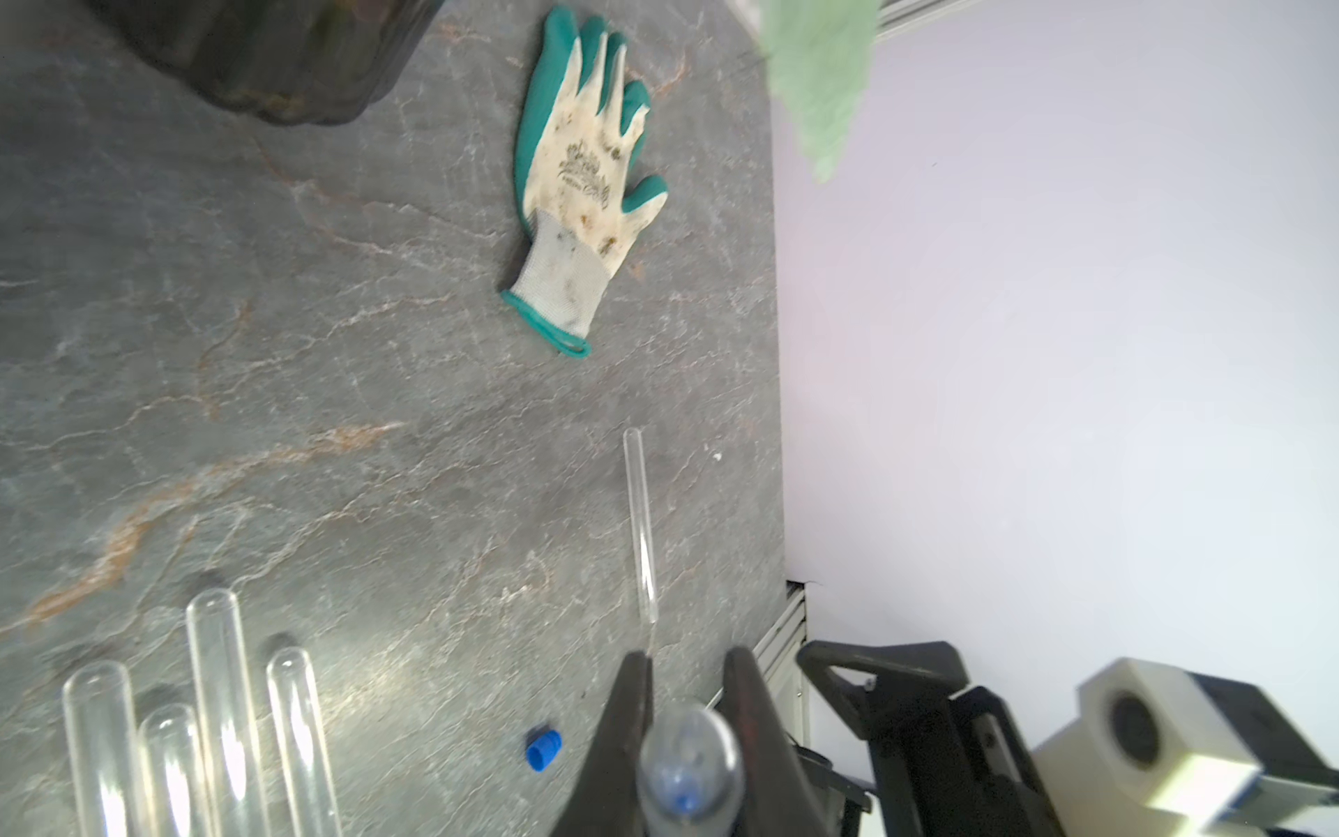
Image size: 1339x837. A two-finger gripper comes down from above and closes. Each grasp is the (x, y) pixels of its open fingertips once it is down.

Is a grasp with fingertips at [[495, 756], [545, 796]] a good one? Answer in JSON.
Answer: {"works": false, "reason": "slips"}

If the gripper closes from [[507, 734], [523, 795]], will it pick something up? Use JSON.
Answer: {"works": false, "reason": "misses"}

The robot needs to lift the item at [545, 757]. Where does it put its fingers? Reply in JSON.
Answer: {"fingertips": [[521, 788], [557, 710]]}

